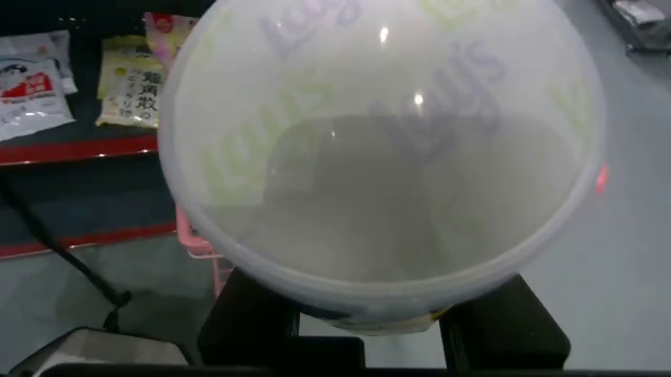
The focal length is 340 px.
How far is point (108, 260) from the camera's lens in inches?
41.65

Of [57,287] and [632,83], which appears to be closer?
[57,287]

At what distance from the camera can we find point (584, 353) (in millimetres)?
1361

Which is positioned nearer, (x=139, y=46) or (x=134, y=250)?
(x=139, y=46)

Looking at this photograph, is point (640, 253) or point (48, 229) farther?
point (640, 253)

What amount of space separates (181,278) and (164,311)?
0.350 feet

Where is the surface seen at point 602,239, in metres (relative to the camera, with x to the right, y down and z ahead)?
(1.239, 0.224, 1.572)

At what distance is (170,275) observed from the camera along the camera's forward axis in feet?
3.54

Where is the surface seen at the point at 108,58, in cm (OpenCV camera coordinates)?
(-51.5, -30.5, 78.7)

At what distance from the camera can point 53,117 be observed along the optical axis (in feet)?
2.32

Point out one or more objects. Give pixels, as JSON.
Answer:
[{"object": "pale translucent lid", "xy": [383, 157]}]

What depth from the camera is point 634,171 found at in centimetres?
175.8

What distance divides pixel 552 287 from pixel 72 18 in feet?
5.99

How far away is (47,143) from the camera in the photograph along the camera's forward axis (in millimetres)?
706

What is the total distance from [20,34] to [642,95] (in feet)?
9.19

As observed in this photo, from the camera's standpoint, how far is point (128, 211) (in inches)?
41.15

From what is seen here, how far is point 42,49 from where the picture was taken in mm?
730

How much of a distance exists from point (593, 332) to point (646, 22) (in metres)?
2.10
